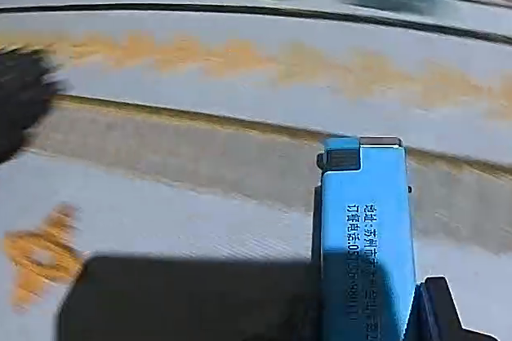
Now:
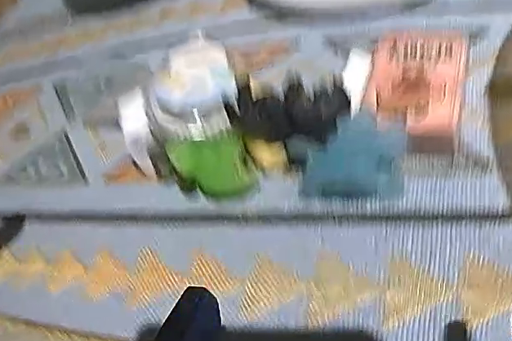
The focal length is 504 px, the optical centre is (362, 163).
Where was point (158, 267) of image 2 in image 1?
[194, 46]
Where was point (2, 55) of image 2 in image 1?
out of view
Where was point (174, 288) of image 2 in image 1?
[207, 62]
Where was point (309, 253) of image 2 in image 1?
[351, 45]
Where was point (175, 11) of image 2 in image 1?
out of view
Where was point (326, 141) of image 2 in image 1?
out of view
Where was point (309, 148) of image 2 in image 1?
out of view
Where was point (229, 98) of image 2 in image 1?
out of view
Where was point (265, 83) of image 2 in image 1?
out of view
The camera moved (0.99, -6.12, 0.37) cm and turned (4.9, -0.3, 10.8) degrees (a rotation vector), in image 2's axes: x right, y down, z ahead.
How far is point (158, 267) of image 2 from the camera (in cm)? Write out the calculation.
Same point in image 1: (194, 46)
Lens distortion: too large to triangulate
Depth ~ 19.6 cm
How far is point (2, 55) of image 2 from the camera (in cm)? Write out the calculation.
Same point in image 1: out of view, so can't triangulate
Depth ~ 35.9 cm
